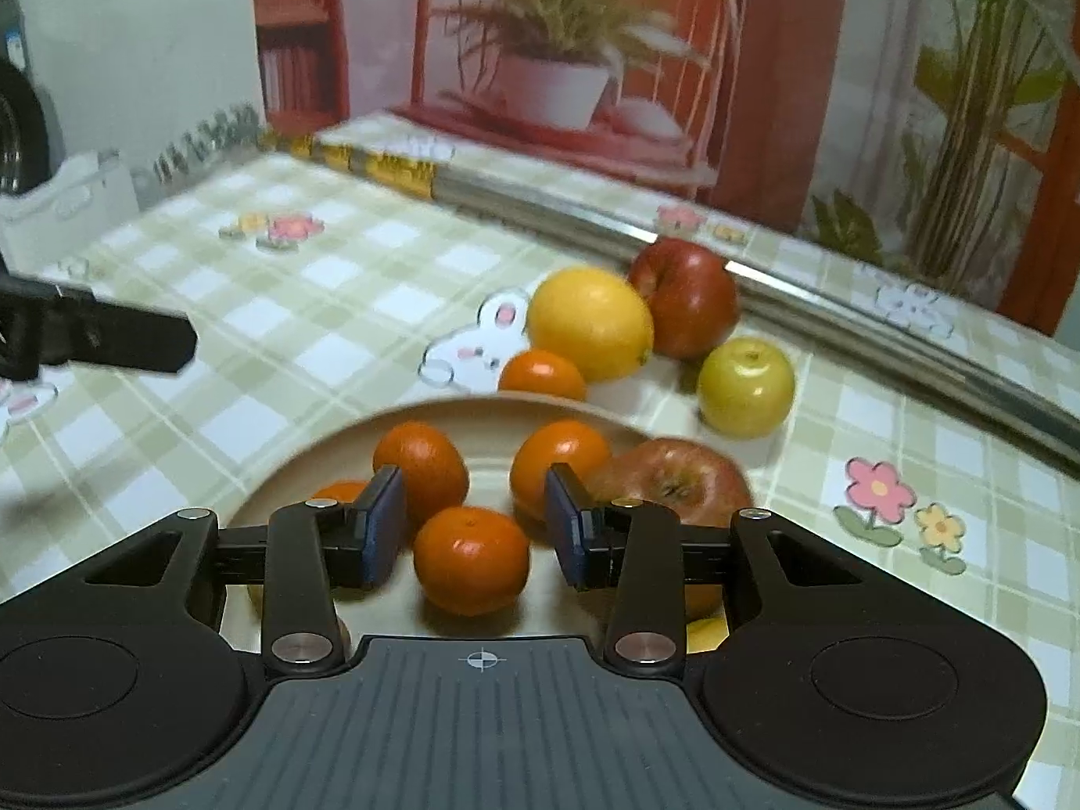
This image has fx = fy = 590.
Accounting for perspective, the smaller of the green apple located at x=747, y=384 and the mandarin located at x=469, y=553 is the mandarin.
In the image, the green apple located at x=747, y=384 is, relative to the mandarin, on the right.
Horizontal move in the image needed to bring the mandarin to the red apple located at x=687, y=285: right.
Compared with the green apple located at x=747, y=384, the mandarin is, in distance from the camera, closer.
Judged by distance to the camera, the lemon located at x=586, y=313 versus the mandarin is farther.
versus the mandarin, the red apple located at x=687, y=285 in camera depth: farther
